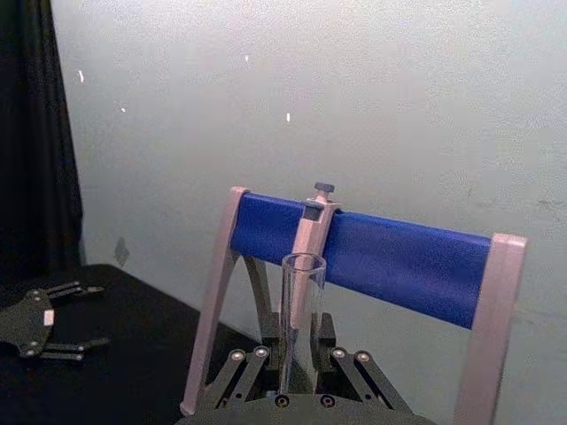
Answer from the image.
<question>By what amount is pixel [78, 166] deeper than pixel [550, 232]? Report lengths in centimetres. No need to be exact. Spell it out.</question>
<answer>fifty-nine centimetres</answer>
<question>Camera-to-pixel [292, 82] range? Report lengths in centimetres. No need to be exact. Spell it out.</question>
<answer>forty-seven centimetres</answer>
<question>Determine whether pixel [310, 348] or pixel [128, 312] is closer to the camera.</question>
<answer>pixel [310, 348]</answer>
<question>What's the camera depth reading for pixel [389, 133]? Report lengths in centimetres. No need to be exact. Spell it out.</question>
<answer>forty centimetres</answer>
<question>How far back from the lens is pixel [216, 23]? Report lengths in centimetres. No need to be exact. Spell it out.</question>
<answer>fifty-four centimetres</answer>
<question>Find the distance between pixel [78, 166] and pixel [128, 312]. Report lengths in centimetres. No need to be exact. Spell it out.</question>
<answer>forty-eight centimetres</answer>
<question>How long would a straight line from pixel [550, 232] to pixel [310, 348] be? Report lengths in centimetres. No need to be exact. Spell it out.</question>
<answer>thirty centimetres</answer>
